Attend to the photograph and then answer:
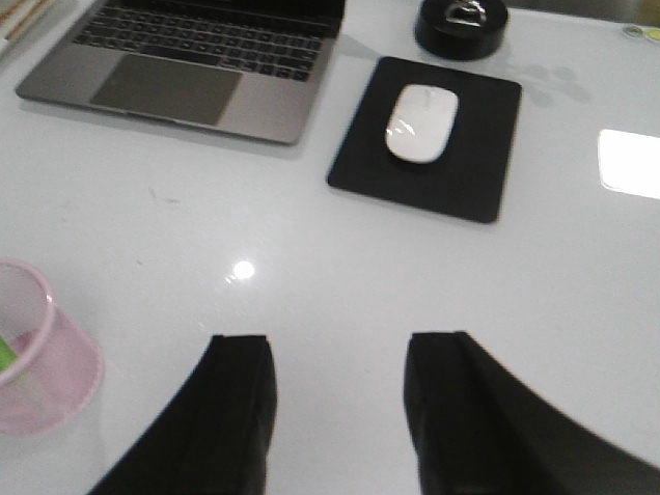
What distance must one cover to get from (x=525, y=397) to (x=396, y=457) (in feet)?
0.956

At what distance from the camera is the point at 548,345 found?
0.401m

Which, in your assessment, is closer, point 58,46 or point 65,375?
point 65,375

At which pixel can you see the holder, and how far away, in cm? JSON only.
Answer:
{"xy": [35, 356], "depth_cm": 28.6}

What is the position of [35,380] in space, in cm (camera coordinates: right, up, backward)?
(-17.2, -7.7, -30.2)

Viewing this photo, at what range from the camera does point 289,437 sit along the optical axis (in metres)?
0.357

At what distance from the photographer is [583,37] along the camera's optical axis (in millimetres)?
616

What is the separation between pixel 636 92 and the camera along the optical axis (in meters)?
0.565

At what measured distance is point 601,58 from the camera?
59.6cm

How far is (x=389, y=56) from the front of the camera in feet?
1.937

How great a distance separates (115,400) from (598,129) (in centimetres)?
51.4

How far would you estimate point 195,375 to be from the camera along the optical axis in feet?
0.320

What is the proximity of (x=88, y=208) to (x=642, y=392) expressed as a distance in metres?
0.473

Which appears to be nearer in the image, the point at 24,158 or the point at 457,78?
the point at 24,158

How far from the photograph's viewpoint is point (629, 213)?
47.4 cm

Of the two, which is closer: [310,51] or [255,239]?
[255,239]

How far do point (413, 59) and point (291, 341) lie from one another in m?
0.371

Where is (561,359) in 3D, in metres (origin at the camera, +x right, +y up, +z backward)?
(0.176, -0.085, -0.394)
